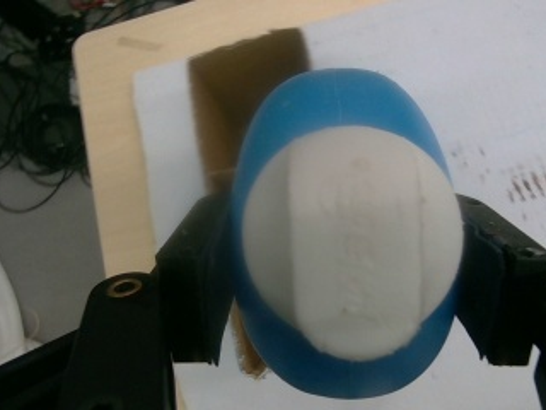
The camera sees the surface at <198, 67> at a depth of three hundred twenty-five millimetres.
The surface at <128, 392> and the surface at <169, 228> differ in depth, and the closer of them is the surface at <128, 392>.
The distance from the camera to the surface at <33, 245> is one thousand two hundred sixty-six millimetres.
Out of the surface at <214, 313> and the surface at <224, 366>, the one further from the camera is the surface at <224, 366>.
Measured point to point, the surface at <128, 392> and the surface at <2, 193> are one thousand five hundred thirty-nine millimetres apart.
